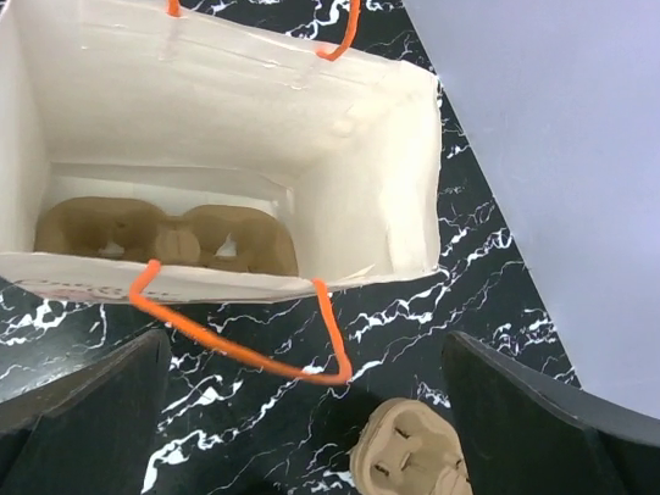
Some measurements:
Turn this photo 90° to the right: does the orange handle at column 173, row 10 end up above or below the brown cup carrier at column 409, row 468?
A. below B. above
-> B
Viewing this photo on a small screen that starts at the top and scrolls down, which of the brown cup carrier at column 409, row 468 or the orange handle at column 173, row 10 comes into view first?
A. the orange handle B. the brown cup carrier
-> A
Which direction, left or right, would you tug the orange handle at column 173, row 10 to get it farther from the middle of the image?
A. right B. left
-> B
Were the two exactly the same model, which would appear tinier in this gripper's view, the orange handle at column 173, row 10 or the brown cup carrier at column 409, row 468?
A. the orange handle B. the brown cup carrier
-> B
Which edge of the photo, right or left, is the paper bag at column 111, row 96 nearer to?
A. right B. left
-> B
